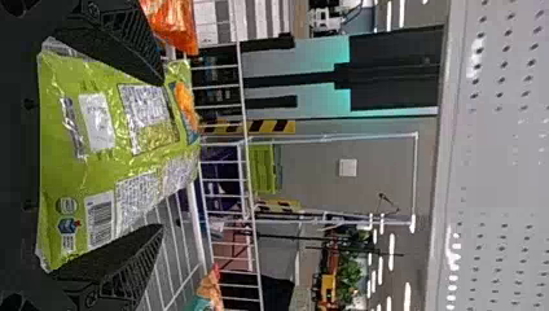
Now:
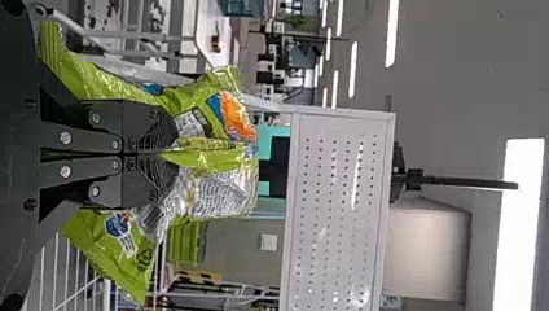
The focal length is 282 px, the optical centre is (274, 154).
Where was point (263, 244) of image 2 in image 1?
[342, 170]
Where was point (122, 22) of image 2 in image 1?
out of view
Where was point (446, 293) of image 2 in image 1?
out of view
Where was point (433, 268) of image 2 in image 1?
out of view
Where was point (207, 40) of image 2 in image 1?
out of view
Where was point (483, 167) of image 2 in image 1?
out of view
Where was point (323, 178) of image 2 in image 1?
out of view
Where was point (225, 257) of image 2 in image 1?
[303, 184]
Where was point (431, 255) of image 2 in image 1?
out of view
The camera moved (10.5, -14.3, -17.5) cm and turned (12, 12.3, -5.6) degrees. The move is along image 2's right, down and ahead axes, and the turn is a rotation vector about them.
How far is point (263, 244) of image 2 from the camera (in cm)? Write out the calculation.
Match in image 1: (342, 170)
Lens distortion: small
Without the rotation = (342, 170) rotated by (-12, -12.3, 5.6) degrees = (277, 233)
Shift in x = 277 - 263 = 14 px
Pixels from centre = 277 - 274 = 3 px
Depth = (focal length × move right - pixels from centre × move ahead) / shift = (282 × 10.5 - 3 × (-17.5)) / 14 = (2961 - (-52.5)) / 14 = 3013.5 / 14 = 215.2 cm
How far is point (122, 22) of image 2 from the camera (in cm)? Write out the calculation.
Match in image 1: out of view, so can't triangulate
Estimated depth ≈ 202.2 cm
